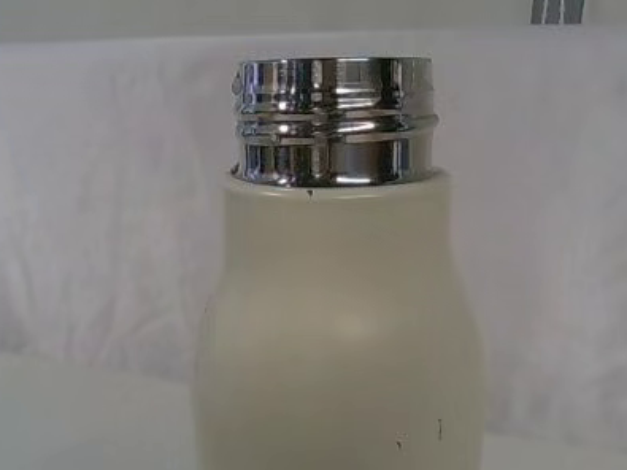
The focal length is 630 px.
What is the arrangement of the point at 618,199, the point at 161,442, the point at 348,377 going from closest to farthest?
1. the point at 348,377
2. the point at 161,442
3. the point at 618,199

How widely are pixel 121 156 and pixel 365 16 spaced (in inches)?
13.67

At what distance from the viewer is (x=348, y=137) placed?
120 mm

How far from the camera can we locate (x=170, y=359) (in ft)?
2.096

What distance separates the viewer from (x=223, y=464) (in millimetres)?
133

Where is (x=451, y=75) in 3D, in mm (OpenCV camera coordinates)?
(110, -126, 512)

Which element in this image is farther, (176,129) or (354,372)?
(176,129)

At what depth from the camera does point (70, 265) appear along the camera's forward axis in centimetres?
66.2

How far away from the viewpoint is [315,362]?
0.119 m

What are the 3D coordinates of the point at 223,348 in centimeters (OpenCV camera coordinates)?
(-1.9, 2.4, 13.0)

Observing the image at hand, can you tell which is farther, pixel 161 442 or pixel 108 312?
pixel 108 312

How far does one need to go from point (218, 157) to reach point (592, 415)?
0.398 metres

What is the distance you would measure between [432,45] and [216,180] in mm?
223

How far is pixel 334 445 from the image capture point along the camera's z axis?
121mm

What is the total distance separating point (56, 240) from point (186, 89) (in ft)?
0.726

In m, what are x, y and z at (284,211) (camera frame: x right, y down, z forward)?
(-0.006, -0.004, 0.121)

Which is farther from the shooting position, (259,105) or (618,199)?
(618,199)

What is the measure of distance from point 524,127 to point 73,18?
0.682 meters

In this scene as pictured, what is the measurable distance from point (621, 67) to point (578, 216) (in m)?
0.113

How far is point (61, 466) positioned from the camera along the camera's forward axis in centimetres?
41.5

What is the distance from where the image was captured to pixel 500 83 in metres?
0.502

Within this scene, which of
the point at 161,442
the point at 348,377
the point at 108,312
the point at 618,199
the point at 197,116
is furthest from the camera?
the point at 108,312

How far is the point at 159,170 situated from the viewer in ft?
1.996
